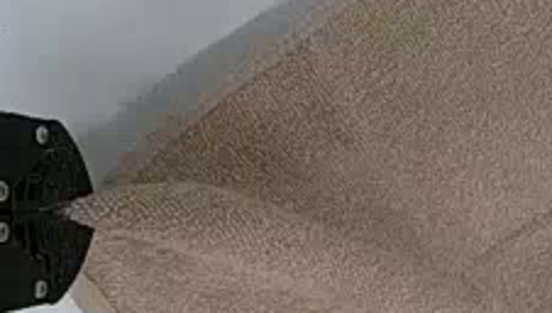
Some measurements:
The photo places the point at 191,64 at a depth of 22.8 centimetres.
The photo places the point at 533,15 at a depth of 25.9 centimetres.
The photo places the point at 138,143 at a depth of 22.9 centimetres.
The photo places the point at 426,199 at a depth of 26.3 centimetres.
The photo places the point at 536,184 at a depth of 27.4 centimetres.
The photo places the point at 462,233 at a depth of 27.2 centimetres.
